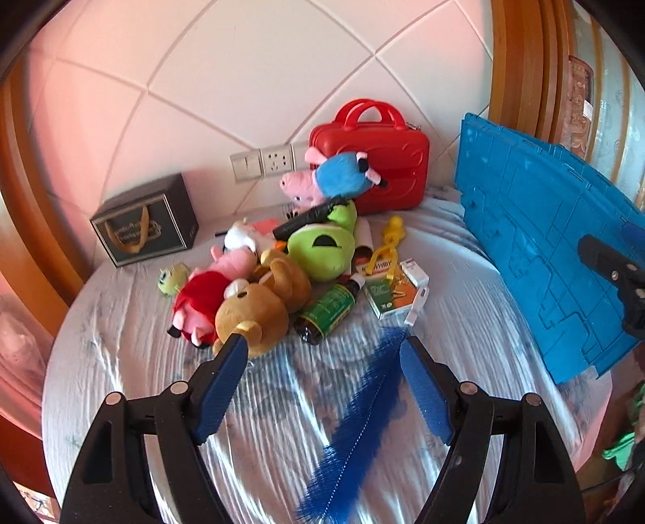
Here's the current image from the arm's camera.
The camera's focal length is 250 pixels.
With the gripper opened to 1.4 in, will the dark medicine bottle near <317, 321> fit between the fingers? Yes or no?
No.
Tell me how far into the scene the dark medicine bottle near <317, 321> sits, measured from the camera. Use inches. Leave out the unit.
14.0
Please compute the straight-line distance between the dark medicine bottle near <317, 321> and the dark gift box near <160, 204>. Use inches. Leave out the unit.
17.3
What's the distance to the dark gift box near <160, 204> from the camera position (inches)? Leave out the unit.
18.3
